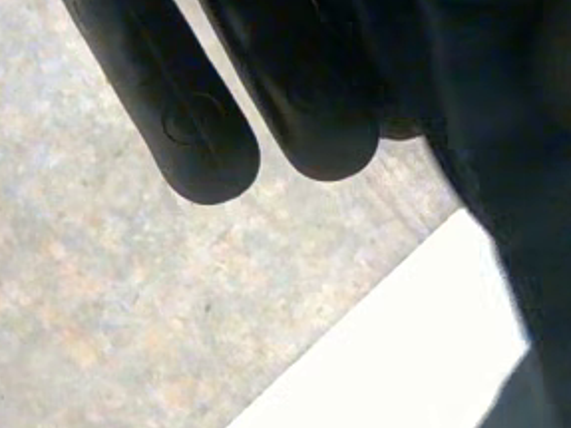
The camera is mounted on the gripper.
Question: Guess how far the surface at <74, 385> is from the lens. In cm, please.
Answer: Approx. 74.8 cm.

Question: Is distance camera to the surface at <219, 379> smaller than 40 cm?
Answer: No.

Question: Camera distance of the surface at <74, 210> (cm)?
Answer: Approx. 73.2 cm.

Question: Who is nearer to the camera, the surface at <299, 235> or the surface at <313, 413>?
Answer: The surface at <313, 413>.

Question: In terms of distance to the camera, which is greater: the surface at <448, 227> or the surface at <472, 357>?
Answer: The surface at <448, 227>.

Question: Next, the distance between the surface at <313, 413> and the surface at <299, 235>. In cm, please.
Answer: Approx. 18.3 cm.

